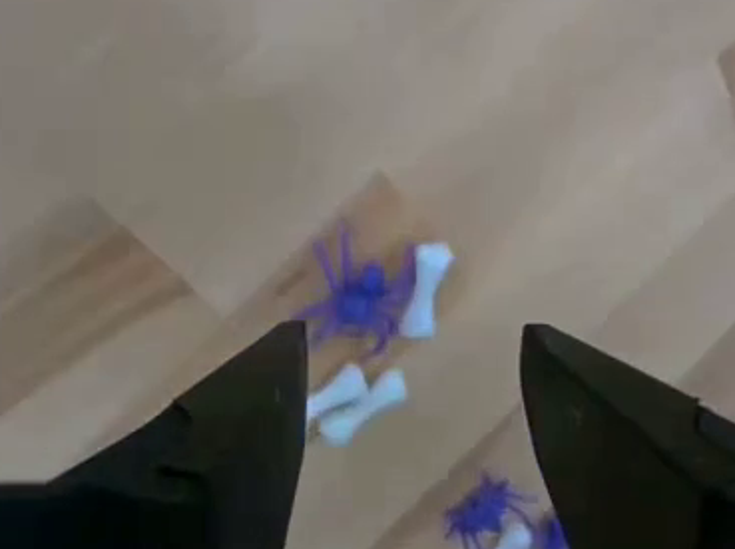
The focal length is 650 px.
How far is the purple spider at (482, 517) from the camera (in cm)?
20.3
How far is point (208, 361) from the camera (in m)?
0.148
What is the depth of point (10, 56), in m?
0.113
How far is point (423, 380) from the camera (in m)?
0.174
